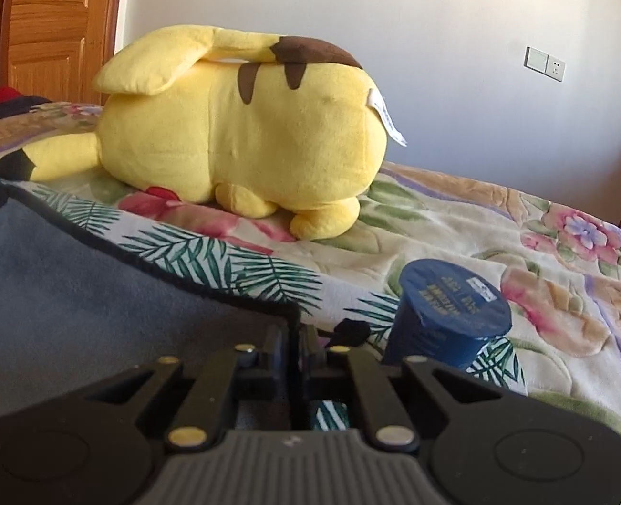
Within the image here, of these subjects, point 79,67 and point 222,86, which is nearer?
point 222,86

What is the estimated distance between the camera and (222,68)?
365 mm

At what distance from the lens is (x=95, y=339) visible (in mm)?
156

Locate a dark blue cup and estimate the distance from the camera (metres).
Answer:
[448, 313], 0.161 metres

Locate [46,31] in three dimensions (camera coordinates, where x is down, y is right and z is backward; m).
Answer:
(-0.891, -1.044, -0.905)

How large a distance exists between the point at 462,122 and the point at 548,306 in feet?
3.350

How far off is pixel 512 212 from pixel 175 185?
0.517 meters

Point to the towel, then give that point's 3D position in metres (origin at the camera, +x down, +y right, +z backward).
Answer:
(53, 299), at (0.028, -0.147, -0.163)

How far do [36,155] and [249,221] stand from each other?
0.292m

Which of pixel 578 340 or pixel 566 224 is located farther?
pixel 566 224

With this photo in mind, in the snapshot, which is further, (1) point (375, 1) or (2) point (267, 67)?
(1) point (375, 1)

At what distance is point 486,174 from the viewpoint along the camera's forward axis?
47.30 inches

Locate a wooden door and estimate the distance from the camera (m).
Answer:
(53, 18), 0.902 m

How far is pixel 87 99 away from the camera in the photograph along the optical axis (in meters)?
1.312

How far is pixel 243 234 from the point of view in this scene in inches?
13.97

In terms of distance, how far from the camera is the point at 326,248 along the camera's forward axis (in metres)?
0.360

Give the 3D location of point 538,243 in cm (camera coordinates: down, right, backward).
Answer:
(-1.3, 35.6, -46.8)

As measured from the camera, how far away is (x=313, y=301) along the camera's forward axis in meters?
0.249

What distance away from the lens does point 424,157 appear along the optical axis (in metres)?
1.251

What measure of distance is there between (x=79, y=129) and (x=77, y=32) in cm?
104.7
